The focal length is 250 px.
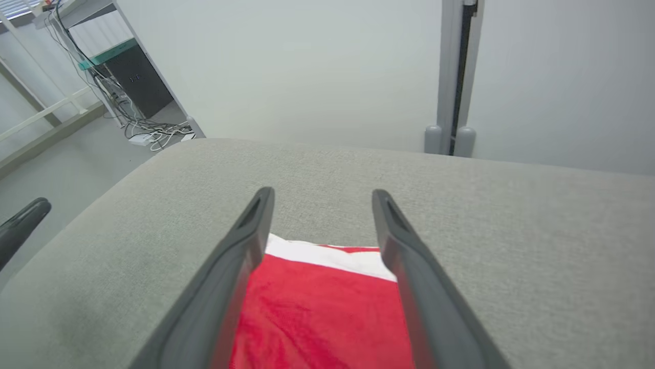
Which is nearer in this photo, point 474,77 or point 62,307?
point 62,307

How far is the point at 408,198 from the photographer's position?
0.971 feet

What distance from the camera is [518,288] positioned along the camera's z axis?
0.645ft

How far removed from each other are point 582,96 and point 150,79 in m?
2.35

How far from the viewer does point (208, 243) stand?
1.022ft

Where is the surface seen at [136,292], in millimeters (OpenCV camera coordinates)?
(-223, 132, 285)

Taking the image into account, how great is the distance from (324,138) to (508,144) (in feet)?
1.57

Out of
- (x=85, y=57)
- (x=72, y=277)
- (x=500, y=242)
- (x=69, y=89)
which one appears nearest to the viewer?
(x=500, y=242)

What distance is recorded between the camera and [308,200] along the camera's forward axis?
12.96 inches

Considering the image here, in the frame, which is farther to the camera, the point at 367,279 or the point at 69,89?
the point at 69,89

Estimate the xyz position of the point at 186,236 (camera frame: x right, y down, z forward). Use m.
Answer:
(-0.187, 0.074, 0.330)

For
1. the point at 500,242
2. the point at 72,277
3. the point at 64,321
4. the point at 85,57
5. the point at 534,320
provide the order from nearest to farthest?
the point at 534,320, the point at 500,242, the point at 64,321, the point at 72,277, the point at 85,57

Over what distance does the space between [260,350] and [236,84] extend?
80.2cm

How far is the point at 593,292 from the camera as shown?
18.2 centimetres

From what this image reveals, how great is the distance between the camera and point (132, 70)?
1.72 meters

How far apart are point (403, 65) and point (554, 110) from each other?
30.3 cm

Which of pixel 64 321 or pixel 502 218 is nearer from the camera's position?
pixel 502 218

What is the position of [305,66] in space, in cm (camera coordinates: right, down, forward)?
(-5.4, -29.5, 64.1)

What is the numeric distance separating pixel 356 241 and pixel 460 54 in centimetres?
44.9

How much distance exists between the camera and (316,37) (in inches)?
22.77

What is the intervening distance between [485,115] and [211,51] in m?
0.77

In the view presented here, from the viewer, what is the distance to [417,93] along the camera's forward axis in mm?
559

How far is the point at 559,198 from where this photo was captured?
0.847ft
